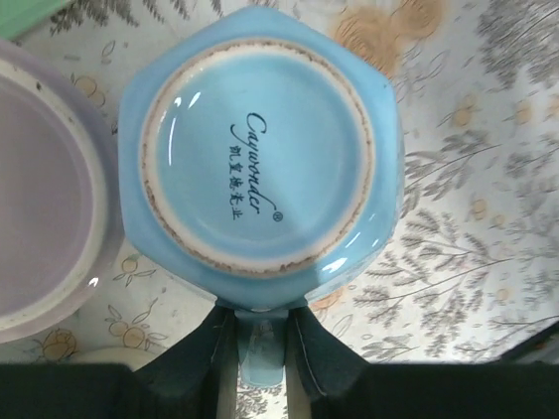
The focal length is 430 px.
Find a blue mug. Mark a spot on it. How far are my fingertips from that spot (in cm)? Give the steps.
Where the fingertips would meet: at (264, 296), depth ≈ 14.9 cm
Blue mug: at (261, 148), depth ≈ 8.8 cm
Ahead = object depth − fingertip depth = 8.8 − 14.9 = -6.1 cm
Right of the fingertips ≈ 0.0 cm
Down from the fingertips ≈ -3.8 cm
Straight-line distance = √(ahead² + right² + down²) = √((-6.1)² + 0.0² + (-3.8)²) = 7.2 cm
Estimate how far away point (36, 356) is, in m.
0.23
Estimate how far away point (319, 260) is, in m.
0.09
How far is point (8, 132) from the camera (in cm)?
13.4
